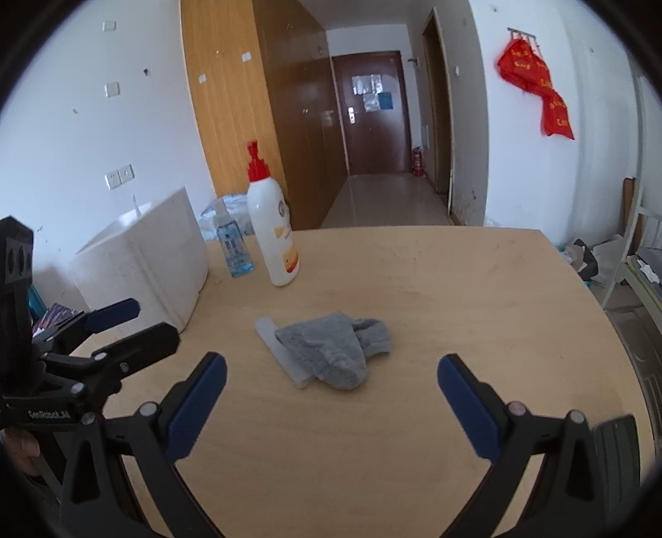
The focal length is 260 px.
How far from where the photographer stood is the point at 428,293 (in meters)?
0.301

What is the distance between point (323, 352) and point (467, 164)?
1.849 m

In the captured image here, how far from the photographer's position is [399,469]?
0.479 ft

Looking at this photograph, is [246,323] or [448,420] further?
[246,323]

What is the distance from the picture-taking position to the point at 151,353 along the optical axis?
0.333 ft

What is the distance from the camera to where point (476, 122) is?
115.6 cm

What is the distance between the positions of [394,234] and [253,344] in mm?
298

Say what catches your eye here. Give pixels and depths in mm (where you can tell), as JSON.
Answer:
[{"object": "grey sock", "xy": [339, 350], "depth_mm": 218}, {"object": "white strip", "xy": [275, 344]}]

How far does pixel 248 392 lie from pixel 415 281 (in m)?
0.242

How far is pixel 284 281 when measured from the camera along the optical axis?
0.352m

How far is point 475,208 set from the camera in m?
1.474

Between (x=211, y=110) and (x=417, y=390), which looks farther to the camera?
(x=211, y=110)

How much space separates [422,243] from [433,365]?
234 mm

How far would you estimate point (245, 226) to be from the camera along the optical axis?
1.300 m

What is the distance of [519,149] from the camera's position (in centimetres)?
100.8

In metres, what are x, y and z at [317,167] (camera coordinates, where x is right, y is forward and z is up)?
(-0.132, 2.253, 1.091)

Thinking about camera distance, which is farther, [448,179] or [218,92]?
[448,179]

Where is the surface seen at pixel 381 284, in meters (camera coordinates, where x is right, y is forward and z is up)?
(0.065, 0.328, -0.004)
